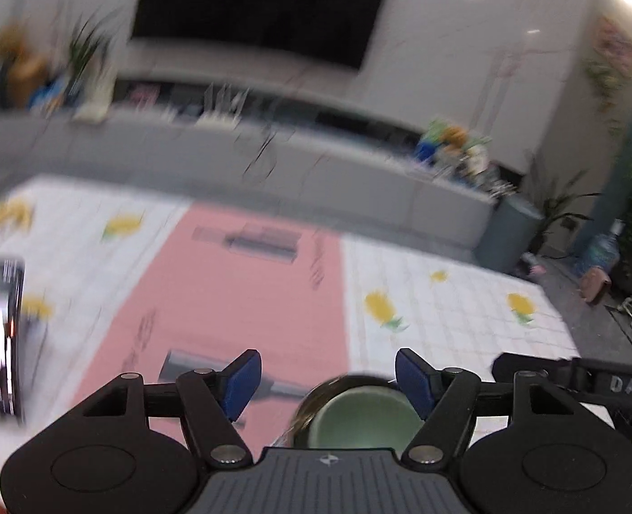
Q1. Using depth, how far is the pale green bowl at [362, 418] from the point at [236, 164]?
A1. 4.8ft

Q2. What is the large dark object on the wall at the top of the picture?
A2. A television screen

Q3. Could you estimate how much farther the point at [236, 164] is from the camera than point [265, 277]?
A3. 3.3ft

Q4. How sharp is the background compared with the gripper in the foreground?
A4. The gripper is fairly sharp, while the background is blurry.

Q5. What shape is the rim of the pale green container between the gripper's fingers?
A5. Round

